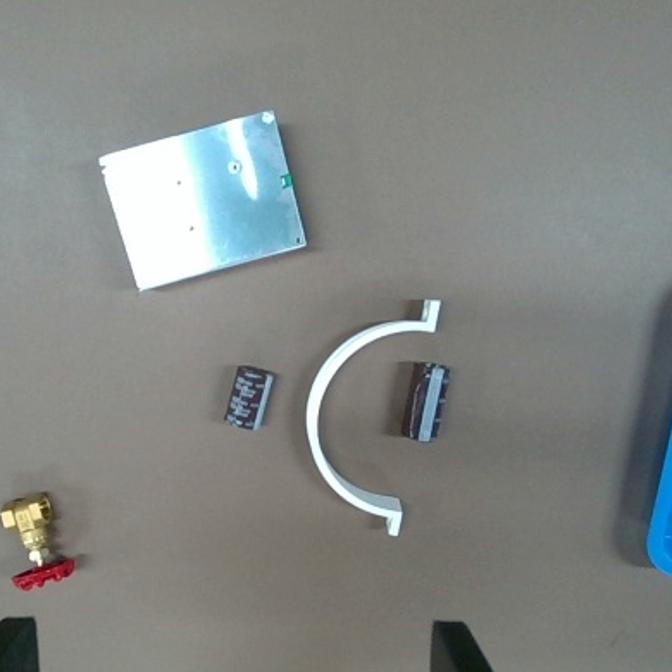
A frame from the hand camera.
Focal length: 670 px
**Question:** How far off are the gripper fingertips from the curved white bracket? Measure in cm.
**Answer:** 41.0 cm

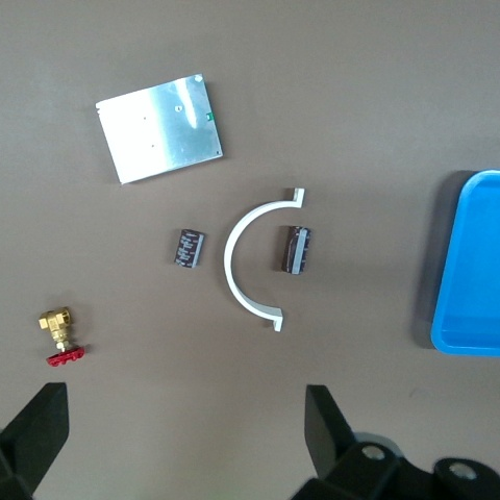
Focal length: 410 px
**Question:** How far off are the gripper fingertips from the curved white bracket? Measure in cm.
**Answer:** 40.7 cm

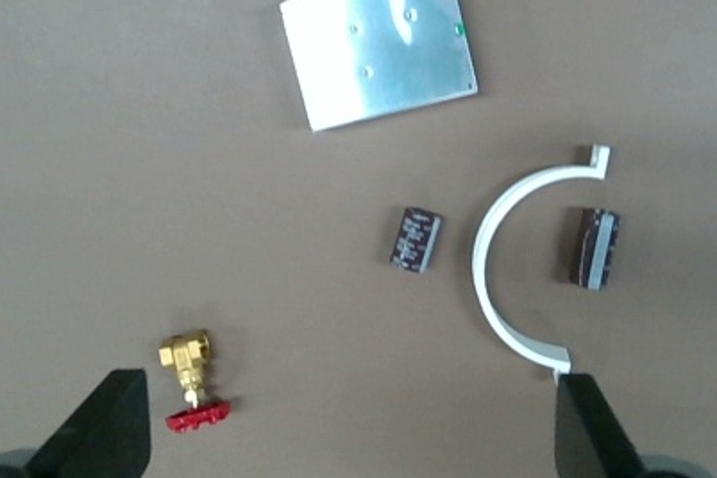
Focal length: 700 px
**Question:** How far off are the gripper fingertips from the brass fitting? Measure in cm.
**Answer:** 44.5 cm

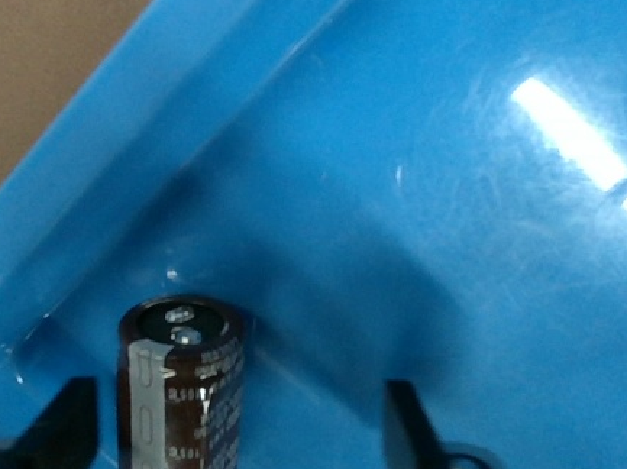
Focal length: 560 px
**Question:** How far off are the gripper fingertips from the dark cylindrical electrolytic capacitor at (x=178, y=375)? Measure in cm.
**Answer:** 4.8 cm

